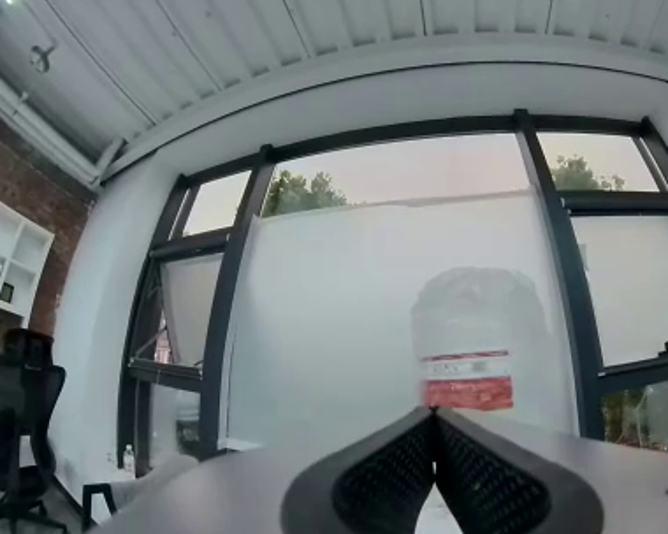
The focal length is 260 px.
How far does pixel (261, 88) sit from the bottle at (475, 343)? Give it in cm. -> About 182 centimeters, straight-line.
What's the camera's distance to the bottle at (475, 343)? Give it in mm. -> It's about 377 millimeters away.
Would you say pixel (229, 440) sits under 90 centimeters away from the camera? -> no
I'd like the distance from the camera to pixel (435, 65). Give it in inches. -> Pixel (435, 65) sits about 46 inches away.
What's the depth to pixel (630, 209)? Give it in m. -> About 0.72 meters from the camera.
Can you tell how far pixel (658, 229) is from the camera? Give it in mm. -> It's roughly 635 millimeters from the lens.
